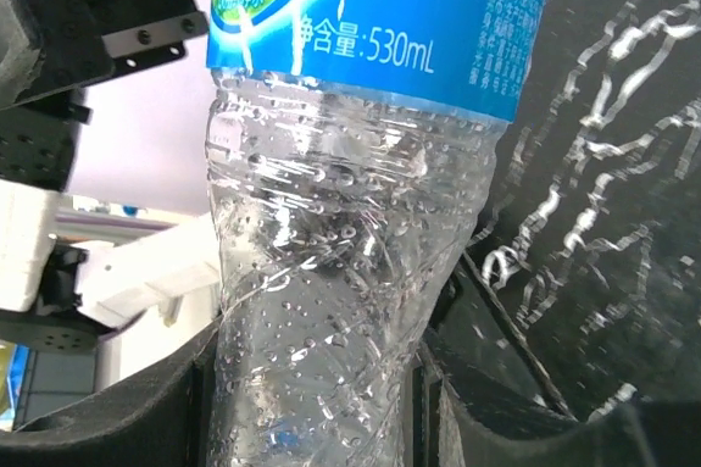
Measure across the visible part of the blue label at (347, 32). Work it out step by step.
True size ~ 5.8 cm
Opposite edges: (212, 24), (532, 44)
Size in pixels = sqrt((532 - 212)**2 + (44 - 24)**2) = 321 px
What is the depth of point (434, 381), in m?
0.094
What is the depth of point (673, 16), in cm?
29.8
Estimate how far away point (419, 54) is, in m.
0.084
